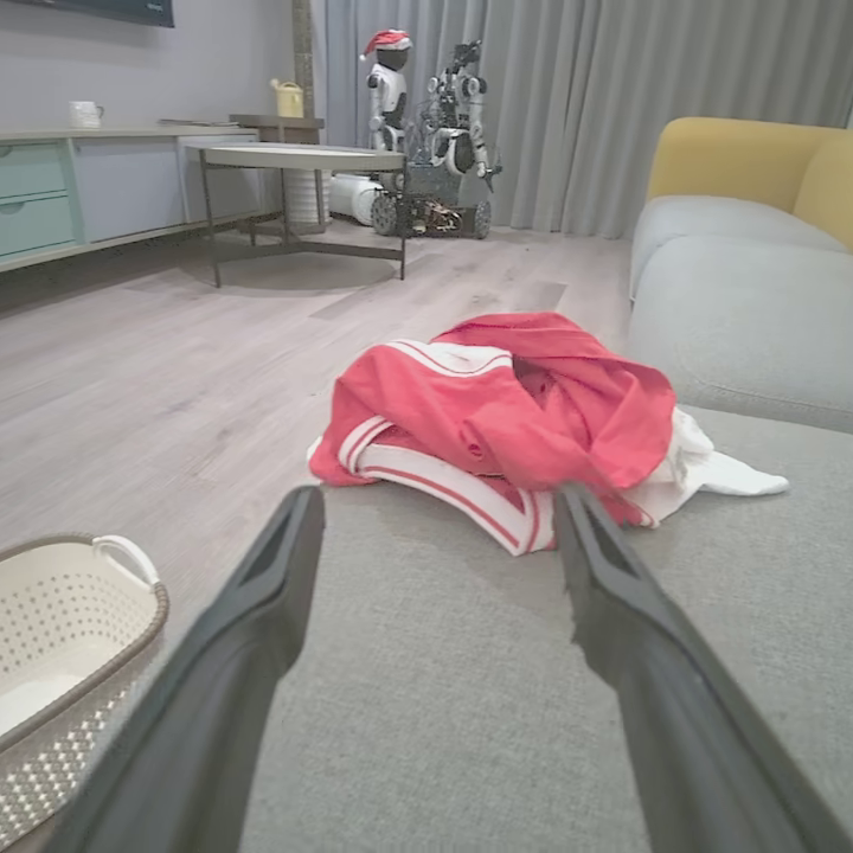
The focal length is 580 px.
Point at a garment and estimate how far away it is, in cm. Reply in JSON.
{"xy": [494, 412], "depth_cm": 31.7}
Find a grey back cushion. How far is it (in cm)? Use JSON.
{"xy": [789, 333], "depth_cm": 75.0}
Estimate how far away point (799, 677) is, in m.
0.25
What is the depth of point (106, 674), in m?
0.49
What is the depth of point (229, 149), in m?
1.95
